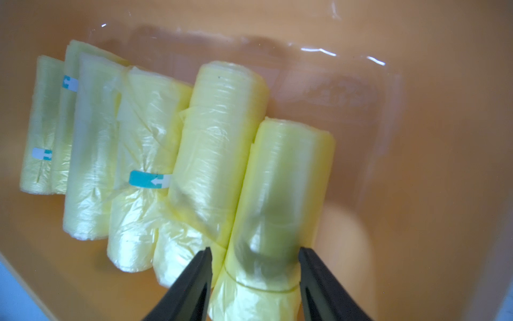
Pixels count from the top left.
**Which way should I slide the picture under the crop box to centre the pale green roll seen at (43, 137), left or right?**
right

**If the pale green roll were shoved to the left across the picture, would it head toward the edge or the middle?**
the edge

